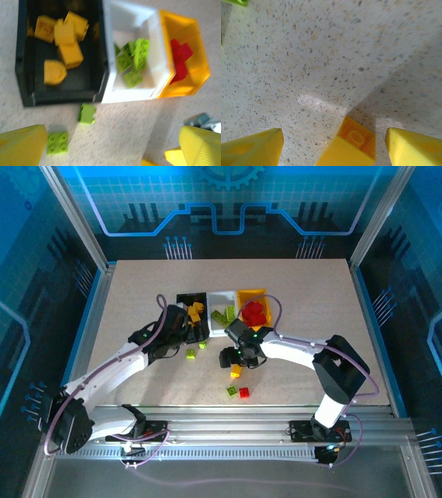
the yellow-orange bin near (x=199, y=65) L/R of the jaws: right
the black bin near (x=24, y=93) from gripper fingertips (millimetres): 145
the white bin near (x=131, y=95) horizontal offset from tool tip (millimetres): right by 35
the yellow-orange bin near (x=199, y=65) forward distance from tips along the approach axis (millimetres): 230
